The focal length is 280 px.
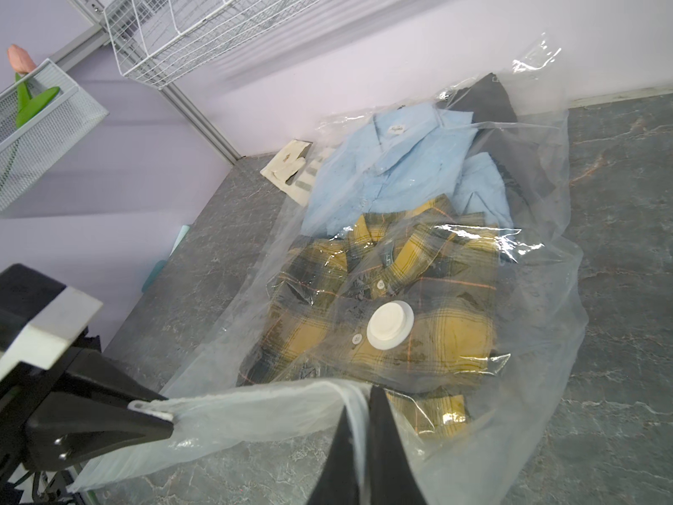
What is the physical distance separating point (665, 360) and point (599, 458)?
9.3 centimetres

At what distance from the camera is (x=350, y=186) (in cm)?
47.9

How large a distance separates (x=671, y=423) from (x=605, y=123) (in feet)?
1.056

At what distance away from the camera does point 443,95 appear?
1.505 feet

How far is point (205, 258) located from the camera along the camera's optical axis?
0.695 m

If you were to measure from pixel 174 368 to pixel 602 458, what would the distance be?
60.3 cm

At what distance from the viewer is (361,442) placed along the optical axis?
7.2 cm

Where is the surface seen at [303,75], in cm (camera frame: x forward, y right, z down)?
(61.2, -6.8, -35.7)

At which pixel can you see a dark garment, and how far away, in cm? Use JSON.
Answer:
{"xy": [495, 101], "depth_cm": 38.5}

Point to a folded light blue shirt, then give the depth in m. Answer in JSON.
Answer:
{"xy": [393, 176], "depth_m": 0.421}

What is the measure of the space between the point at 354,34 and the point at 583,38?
0.343 m

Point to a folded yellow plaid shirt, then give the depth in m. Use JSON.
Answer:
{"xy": [438, 272], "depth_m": 0.307}

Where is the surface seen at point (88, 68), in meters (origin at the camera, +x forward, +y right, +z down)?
(0.712, -0.581, -0.404)

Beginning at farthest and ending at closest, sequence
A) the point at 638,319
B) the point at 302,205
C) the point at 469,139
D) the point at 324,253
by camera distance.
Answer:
the point at 302,205 > the point at 324,253 > the point at 469,139 > the point at 638,319

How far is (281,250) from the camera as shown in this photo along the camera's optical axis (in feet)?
1.797

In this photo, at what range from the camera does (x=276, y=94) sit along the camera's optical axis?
0.692 metres

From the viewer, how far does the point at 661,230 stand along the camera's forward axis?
0.820 ft

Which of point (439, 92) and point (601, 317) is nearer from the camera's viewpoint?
point (601, 317)

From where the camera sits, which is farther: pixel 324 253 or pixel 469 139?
pixel 324 253

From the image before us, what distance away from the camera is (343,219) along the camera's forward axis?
457mm
